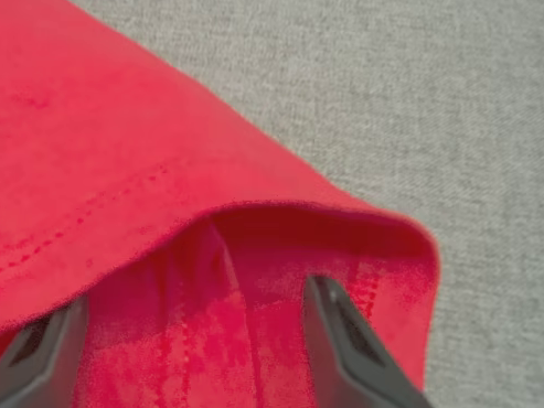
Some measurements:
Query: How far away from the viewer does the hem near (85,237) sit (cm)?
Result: The depth is 9.9 cm.
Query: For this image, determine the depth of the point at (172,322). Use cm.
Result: 10.5 cm or so.
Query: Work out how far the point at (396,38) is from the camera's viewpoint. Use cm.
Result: Its depth is about 17.7 cm.
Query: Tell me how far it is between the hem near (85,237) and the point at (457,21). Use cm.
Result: About 14.2 cm apart.
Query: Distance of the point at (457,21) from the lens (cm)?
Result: It's 18.8 cm away.
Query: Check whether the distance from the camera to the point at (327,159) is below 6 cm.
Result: Nope
